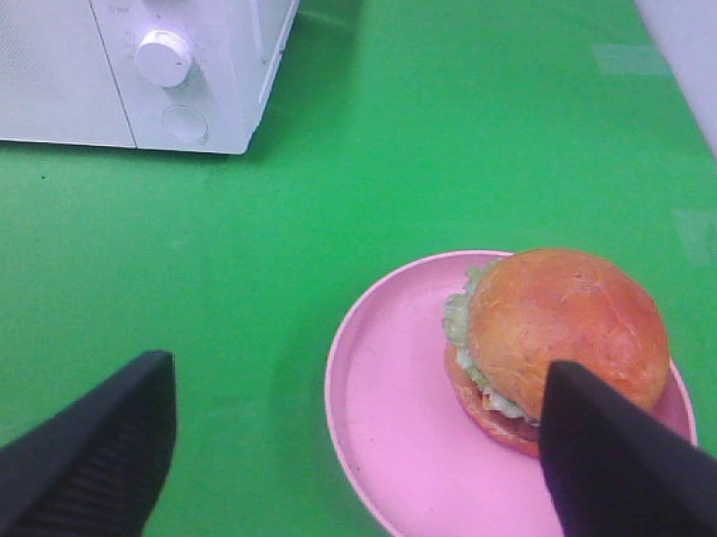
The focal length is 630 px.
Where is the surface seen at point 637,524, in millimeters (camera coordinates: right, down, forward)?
(39, 35, 90)

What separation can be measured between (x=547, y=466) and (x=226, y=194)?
412 mm

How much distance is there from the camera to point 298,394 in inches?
15.13

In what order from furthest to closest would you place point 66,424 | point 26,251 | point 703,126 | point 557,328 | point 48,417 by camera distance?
1. point 703,126
2. point 26,251
3. point 48,417
4. point 557,328
5. point 66,424

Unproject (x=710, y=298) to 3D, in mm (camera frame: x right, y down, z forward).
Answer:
(241, 21, 438)

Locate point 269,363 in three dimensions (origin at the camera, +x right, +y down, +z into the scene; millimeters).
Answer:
(-55, 59, 398)

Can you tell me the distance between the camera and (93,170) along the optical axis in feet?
1.689

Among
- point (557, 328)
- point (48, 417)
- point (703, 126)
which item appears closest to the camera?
point (557, 328)

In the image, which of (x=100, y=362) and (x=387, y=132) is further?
(x=387, y=132)

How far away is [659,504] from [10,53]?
0.502 meters

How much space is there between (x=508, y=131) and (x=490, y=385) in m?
0.301

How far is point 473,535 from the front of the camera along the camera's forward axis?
12.97 inches

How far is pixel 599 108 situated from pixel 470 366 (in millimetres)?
357

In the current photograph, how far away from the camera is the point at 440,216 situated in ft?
1.586

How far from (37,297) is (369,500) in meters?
0.263

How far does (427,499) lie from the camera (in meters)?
0.340

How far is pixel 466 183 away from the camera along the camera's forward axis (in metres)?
0.509

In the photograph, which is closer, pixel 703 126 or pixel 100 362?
pixel 100 362

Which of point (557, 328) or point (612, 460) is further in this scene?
point (557, 328)

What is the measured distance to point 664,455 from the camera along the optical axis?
0.088 m

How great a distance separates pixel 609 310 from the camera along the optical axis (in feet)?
0.999

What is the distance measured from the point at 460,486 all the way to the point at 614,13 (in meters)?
0.577

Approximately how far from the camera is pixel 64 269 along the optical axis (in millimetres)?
447
